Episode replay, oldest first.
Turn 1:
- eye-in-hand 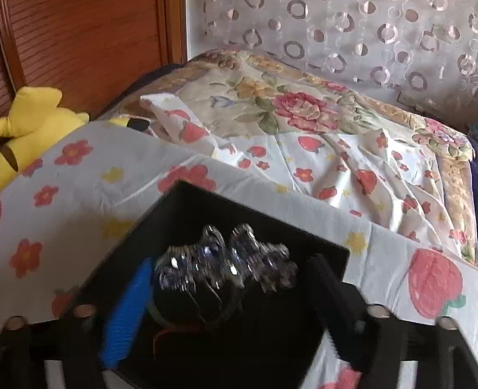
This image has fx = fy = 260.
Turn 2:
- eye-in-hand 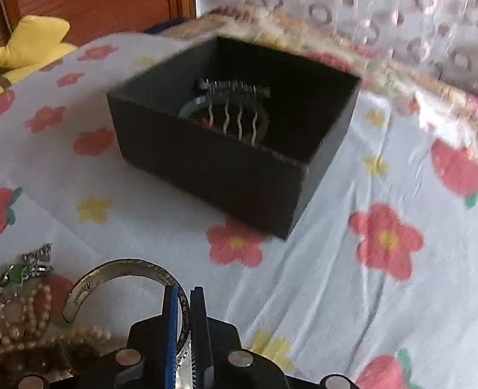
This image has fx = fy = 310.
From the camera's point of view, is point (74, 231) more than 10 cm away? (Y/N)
Y

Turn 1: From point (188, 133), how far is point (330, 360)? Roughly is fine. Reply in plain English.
I get 56 cm.

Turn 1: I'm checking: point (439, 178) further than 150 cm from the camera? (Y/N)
N

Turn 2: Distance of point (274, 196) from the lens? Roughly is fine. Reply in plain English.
Depth: 15 cm.

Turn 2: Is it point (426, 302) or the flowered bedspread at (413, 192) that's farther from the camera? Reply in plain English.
That's the flowered bedspread at (413, 192).

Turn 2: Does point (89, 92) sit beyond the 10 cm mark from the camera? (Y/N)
Y

